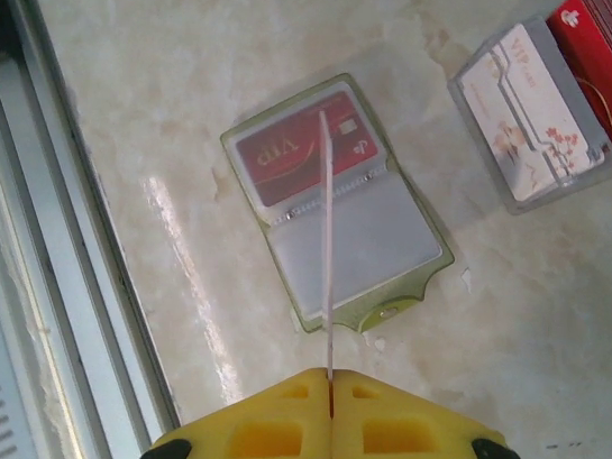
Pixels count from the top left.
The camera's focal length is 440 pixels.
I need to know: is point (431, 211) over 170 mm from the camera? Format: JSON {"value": true}
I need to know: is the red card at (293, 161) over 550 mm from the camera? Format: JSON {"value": false}
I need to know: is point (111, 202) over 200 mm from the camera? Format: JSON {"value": true}
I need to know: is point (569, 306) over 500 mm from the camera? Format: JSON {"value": false}
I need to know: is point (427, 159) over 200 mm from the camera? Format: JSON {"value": true}
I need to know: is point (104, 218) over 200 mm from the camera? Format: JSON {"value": true}
